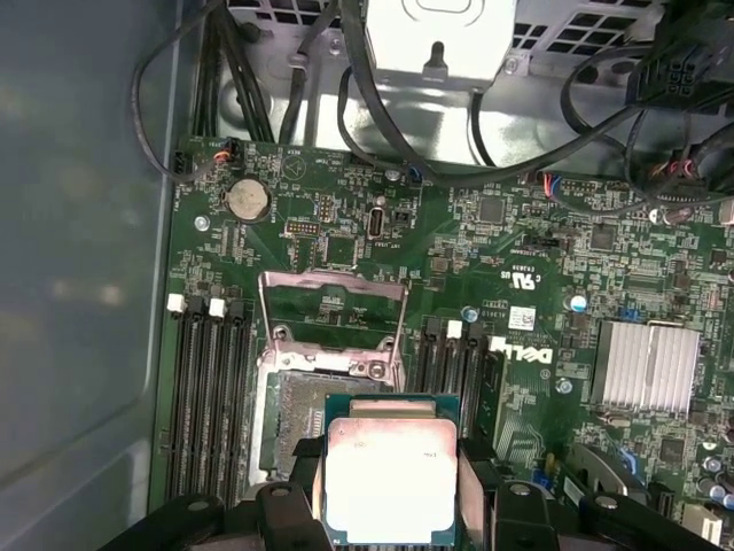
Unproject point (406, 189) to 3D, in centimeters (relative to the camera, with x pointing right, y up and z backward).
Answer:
(2.0, 4.7, -23.3)

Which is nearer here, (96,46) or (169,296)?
(96,46)

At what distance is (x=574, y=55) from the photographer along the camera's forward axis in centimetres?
23.4

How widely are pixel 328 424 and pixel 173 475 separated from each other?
14.5 cm

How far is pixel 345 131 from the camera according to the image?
0.781 ft

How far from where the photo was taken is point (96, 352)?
7.32 inches

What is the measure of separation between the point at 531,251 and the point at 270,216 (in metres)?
0.14

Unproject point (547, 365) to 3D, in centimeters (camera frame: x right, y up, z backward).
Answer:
(9.4, -4.4, -23.6)

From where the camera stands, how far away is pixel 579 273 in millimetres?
233

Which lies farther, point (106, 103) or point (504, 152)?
point (504, 152)

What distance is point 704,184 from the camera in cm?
22.7

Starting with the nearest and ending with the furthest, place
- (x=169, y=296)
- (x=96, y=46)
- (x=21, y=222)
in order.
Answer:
1. (x=21, y=222)
2. (x=96, y=46)
3. (x=169, y=296)

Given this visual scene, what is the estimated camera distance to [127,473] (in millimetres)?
227

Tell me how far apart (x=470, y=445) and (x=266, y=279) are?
13.7 cm

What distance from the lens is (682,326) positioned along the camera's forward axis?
0.765ft

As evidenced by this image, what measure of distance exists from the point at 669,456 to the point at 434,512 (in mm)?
167

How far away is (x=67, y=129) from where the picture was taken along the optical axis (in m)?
0.15

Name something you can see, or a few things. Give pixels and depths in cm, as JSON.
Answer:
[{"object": "silver heatsink", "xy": [647, 365], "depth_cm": 22.5}, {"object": "bare socket", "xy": [301, 405], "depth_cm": 23.6}, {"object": "cpu", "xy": [391, 475], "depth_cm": 14.2}]
